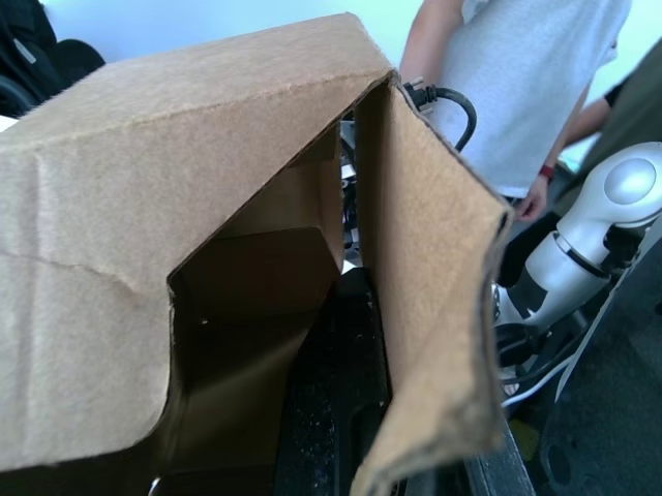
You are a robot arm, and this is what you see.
Say whether pixel [380, 475] sits closer to the lens than pixel [550, 351] does. Return a boolean.
Answer:
true
Could you check which is nearer to the camera, pixel [380, 459] or pixel [644, 380]? Answer in a sentence.
Answer:
Comparing pixel [380, 459] with pixel [644, 380], the nearer to the camera is pixel [380, 459].
How far off is pixel [613, 224] from whoever took this picture? Answer in a sentence.
Answer:
Pixel [613, 224] sits 35.2 cm from the camera.
how far pixel [613, 224] from pixel [650, 326]
Answer in a sentence.
Answer:
In the real scene, pixel [613, 224] and pixel [650, 326] are separated by 9.4 cm, point to point.
Check if pixel [650, 326] is closer to camera than pixel [47, 369]. Return a boolean.
Answer:
false
Pixel [47, 369] to pixel [644, 380], how far? Answer in a sentence.
Answer:
The 3D distance between pixel [47, 369] and pixel [644, 380] comes to 36.3 cm.
